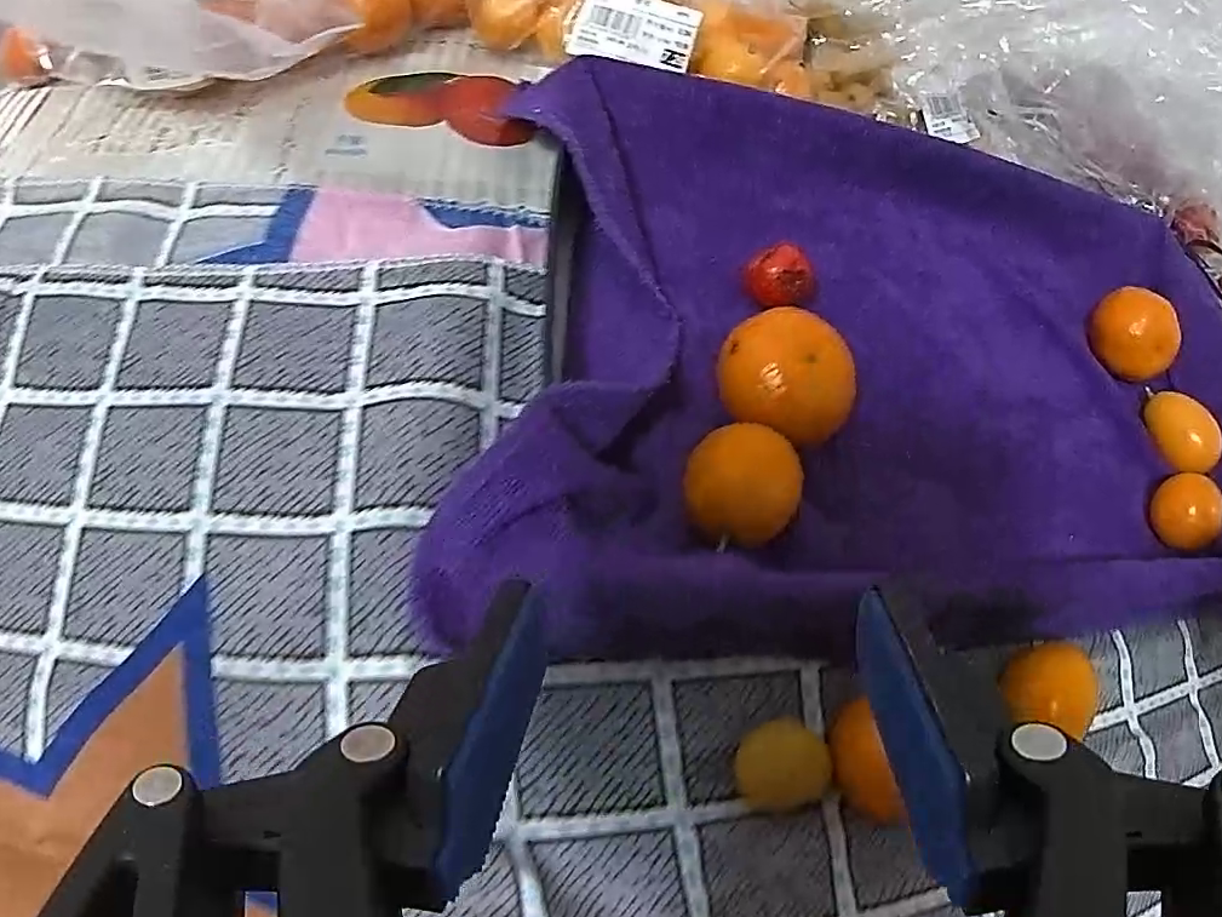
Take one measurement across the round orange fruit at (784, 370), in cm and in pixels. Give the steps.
Physical span ≈ 4.1 cm
Edge pixels: (722, 345), (853, 398)
Span in the image = √((853 − 722)² + (398 − 345)²) = 141 px
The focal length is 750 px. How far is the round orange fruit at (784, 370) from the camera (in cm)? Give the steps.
Distance from the camera = focal length × physical span ÷ span in the image = 750 × 4.1 ÷ 141 = 21.8 cm
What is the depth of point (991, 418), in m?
0.27
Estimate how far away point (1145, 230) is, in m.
0.34
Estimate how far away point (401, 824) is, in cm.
6.7
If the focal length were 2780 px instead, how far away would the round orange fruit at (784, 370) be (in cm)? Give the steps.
Distance from the camera = focal length × physical span ÷ span in the image = 2780 × 4.1 ÷ 141 = 80.8 cm
